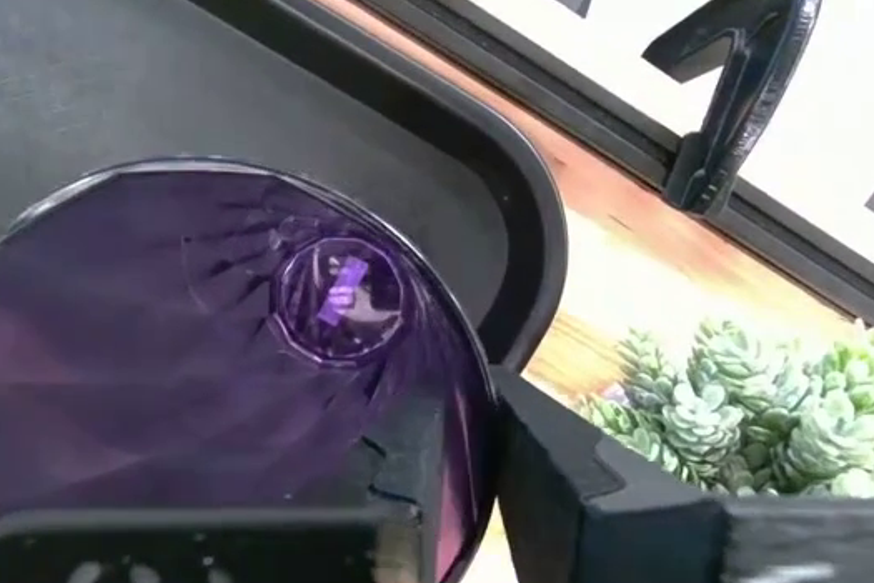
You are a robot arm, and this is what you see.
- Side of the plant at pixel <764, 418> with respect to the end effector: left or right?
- right
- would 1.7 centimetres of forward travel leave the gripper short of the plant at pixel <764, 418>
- yes
